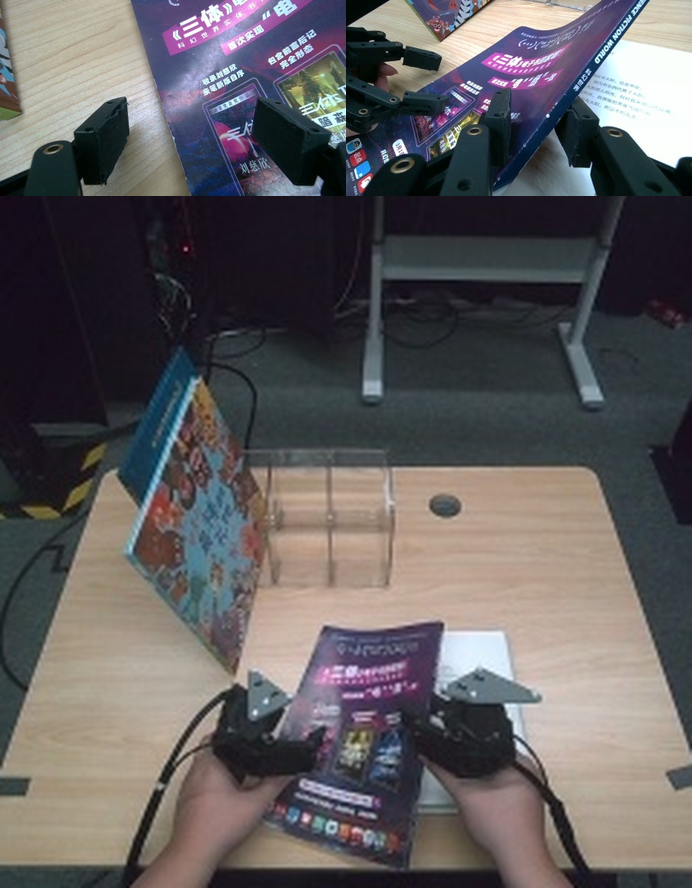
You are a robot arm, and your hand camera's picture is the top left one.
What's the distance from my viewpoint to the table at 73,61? Approximately 0.131 m.
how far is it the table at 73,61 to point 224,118 roughly 0.114 m
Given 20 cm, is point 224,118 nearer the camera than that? yes
